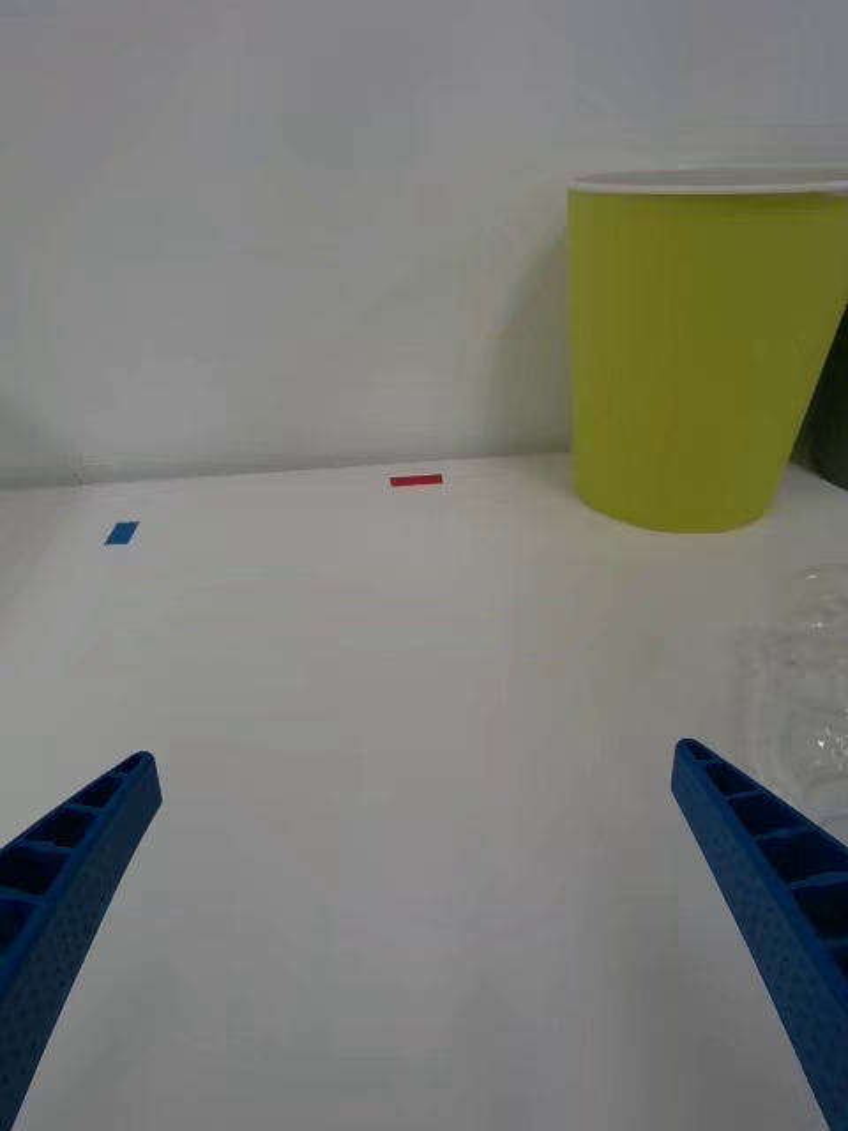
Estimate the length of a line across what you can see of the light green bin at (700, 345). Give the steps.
Actual span ≈ 27.9 cm
Edges: (707, 172), (707, 532)
Span in pixels = 532 - 172 = 360 px
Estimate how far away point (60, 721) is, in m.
0.37
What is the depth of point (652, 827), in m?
0.30
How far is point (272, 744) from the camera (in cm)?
34.8
